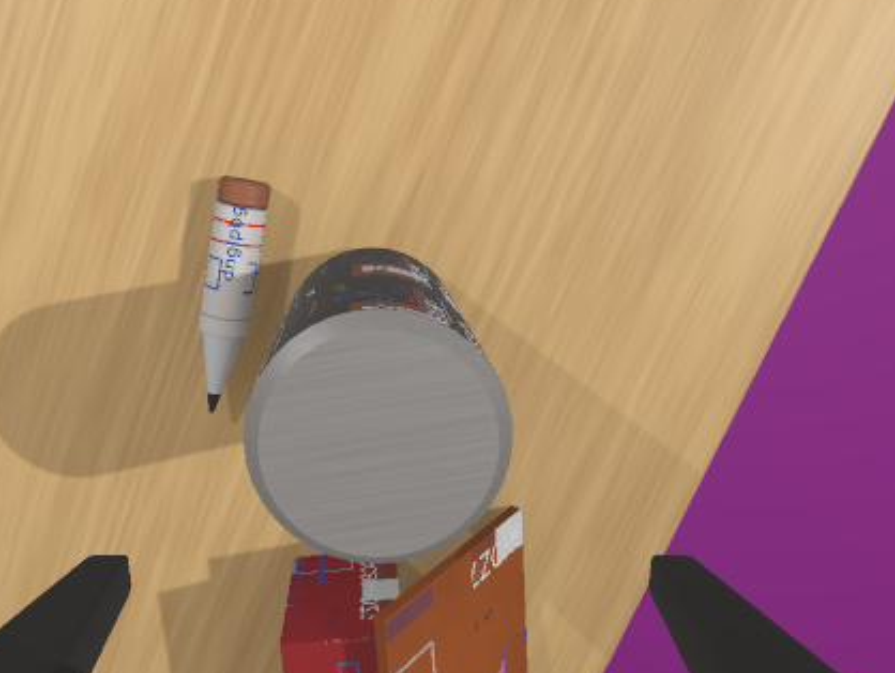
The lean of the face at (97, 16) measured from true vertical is 90 degrees.
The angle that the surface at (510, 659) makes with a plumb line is 40 degrees.
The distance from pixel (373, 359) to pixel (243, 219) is 115 millimetres.
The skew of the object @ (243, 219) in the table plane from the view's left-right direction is 78 degrees.
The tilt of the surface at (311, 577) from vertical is 0 degrees.
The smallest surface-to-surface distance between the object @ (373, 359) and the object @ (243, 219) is 13 millimetres.
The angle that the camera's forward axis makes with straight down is 15 degrees.
